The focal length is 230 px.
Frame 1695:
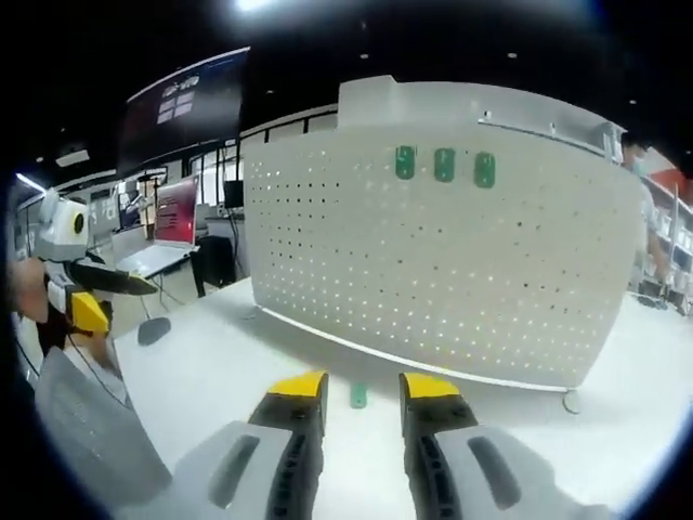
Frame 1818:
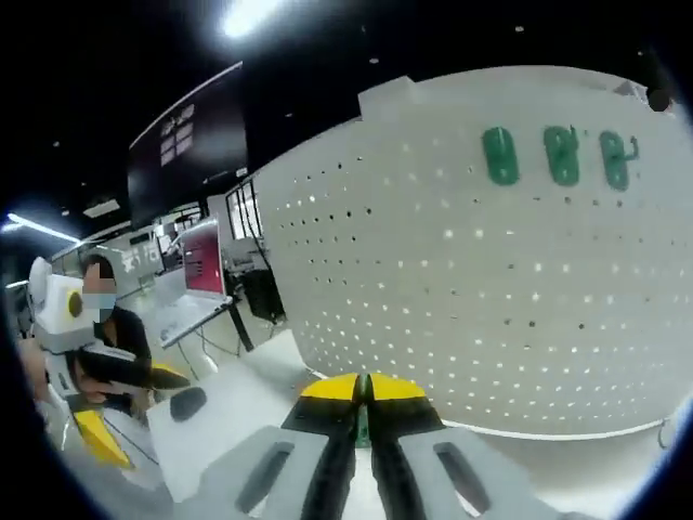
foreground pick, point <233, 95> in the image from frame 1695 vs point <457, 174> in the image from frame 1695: Point <457, 174> in the image from frame 1695.
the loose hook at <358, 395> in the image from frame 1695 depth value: 292 millimetres.
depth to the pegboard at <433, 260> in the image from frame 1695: 296 millimetres.
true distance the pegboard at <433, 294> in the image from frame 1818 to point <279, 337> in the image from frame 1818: 490 millimetres.
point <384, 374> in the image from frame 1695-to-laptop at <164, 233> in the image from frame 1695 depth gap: 291 millimetres.
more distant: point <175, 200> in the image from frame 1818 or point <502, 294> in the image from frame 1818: Point <175, 200> in the image from frame 1818.
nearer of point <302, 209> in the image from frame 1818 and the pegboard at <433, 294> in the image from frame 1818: The pegboard at <433, 294> in the image from frame 1818.
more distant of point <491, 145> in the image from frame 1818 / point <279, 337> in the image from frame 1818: Point <279, 337> in the image from frame 1818.
